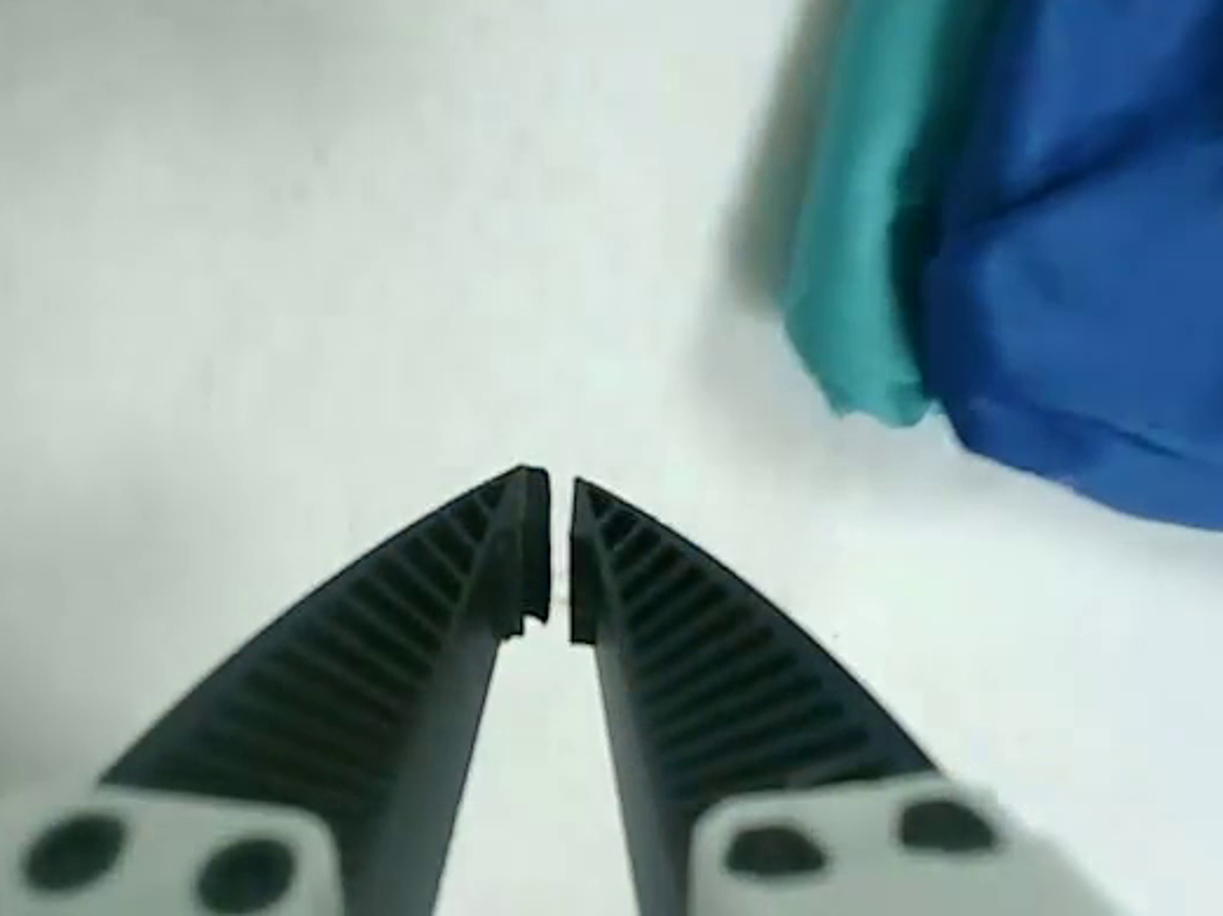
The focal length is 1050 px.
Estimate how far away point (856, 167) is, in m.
0.185
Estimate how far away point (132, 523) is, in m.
0.211
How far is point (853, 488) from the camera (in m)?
0.219
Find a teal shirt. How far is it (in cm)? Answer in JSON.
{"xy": [882, 146], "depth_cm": 18.4}
